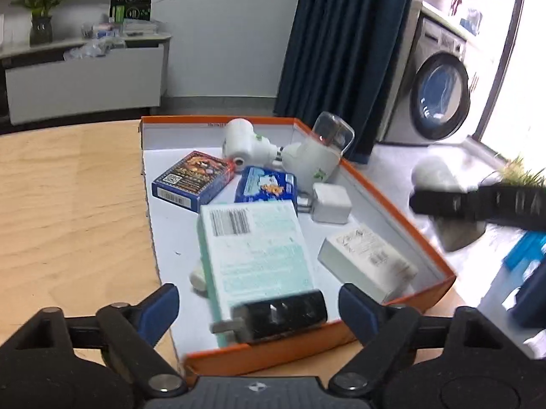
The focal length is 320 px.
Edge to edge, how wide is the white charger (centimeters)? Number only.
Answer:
4.3
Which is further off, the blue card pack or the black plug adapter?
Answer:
blue card pack
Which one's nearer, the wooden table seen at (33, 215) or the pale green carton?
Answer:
pale green carton
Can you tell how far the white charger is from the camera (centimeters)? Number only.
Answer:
32.0
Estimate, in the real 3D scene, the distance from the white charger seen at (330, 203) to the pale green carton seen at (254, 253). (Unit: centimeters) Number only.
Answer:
14.5
